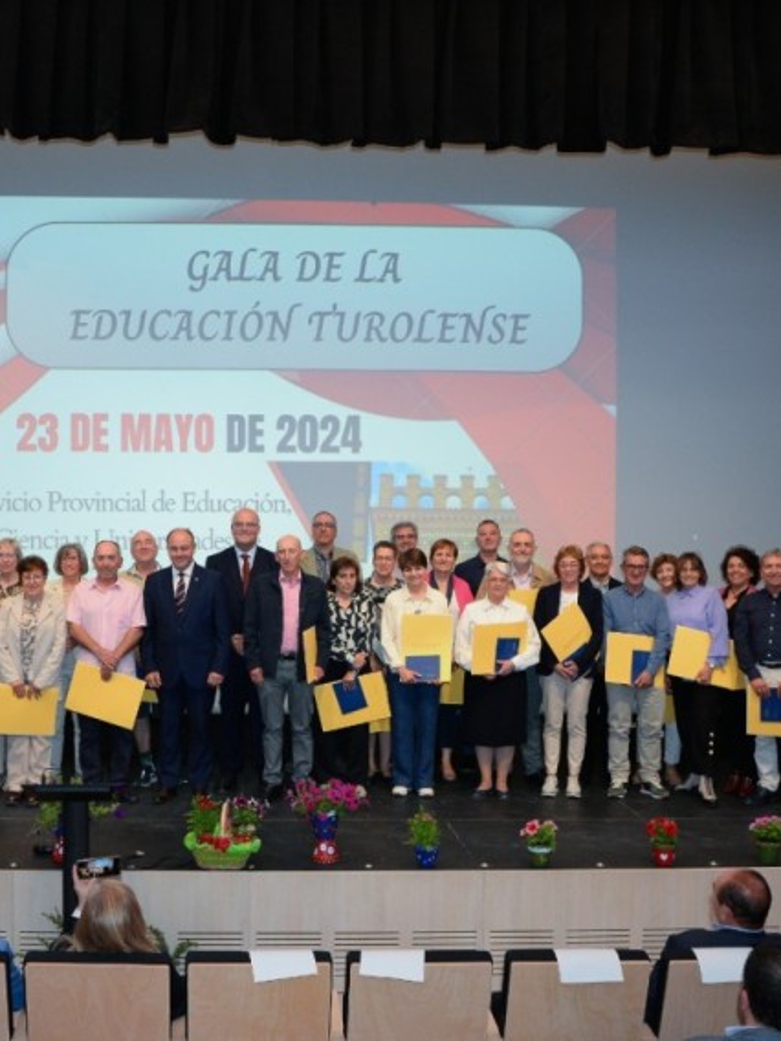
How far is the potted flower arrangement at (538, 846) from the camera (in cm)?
516.0
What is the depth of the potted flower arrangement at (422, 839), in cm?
518.0
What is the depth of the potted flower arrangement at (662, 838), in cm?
525.0
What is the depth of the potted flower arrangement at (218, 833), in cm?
507.0
